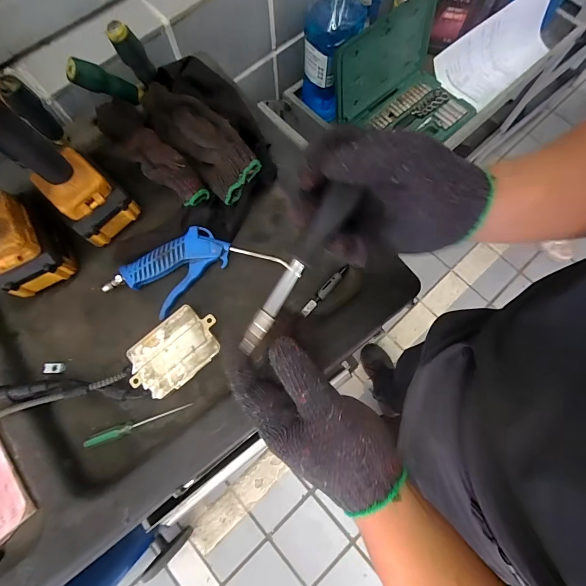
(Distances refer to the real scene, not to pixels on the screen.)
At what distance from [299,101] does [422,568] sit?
2.755 ft

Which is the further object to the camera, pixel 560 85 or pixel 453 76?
pixel 560 85

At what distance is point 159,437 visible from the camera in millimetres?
380

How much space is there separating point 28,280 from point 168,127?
0.259 metres

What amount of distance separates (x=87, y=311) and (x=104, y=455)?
0.175 meters

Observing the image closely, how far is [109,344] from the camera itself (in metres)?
0.411

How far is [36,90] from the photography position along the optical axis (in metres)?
0.473

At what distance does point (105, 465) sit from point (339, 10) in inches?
30.55

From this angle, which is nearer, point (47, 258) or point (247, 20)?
point (47, 258)

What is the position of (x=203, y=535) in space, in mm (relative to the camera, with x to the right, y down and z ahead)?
(-313, 850, 1161)

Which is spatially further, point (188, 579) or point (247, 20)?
point (188, 579)

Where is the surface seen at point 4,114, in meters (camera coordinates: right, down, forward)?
(-0.264, -0.164, 0.304)

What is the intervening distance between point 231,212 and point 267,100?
1.513 feet

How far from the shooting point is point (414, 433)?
0.447m

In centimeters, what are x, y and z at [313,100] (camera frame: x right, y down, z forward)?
(4.7, -44.1, 75.9)

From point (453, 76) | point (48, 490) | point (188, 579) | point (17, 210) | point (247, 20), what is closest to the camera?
point (48, 490)

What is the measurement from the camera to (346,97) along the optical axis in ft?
2.329

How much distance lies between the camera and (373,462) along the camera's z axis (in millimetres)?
225

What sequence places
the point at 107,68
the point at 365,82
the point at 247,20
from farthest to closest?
the point at 365,82 > the point at 247,20 > the point at 107,68

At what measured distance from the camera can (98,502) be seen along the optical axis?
332 millimetres

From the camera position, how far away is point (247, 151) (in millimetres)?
391

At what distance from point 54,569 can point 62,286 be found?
0.991ft

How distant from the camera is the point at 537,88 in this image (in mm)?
1168
